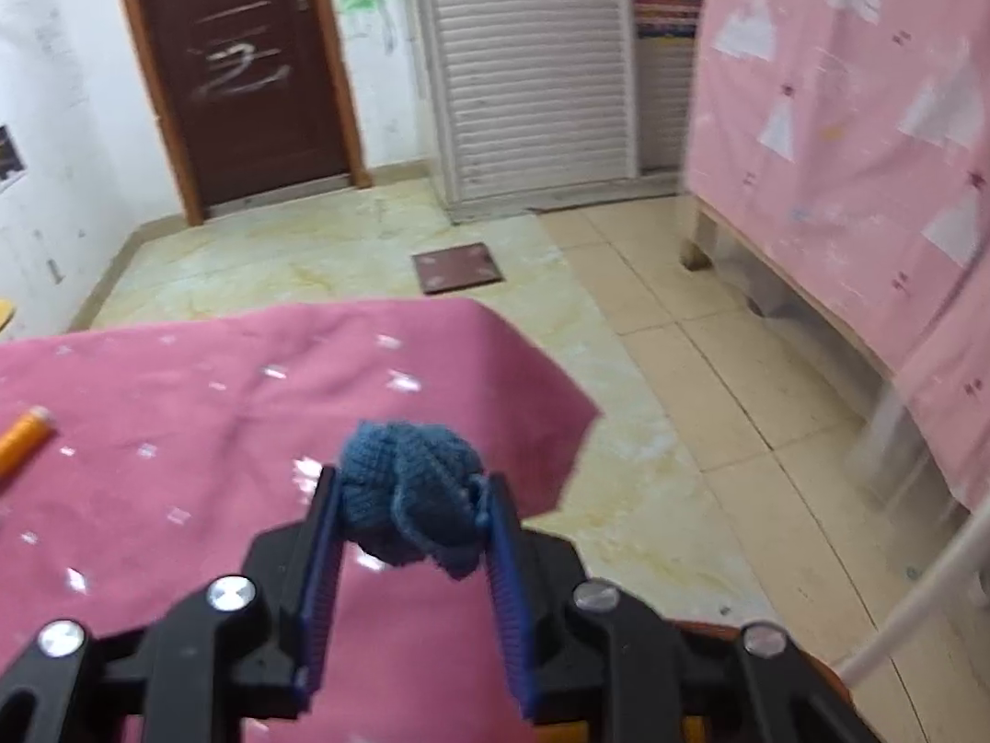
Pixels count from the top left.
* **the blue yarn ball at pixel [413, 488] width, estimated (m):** 0.029
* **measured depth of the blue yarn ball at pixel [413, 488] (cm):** 10.1
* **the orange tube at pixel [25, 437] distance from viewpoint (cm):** 26.3
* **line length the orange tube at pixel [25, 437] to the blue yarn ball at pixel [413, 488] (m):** 0.272
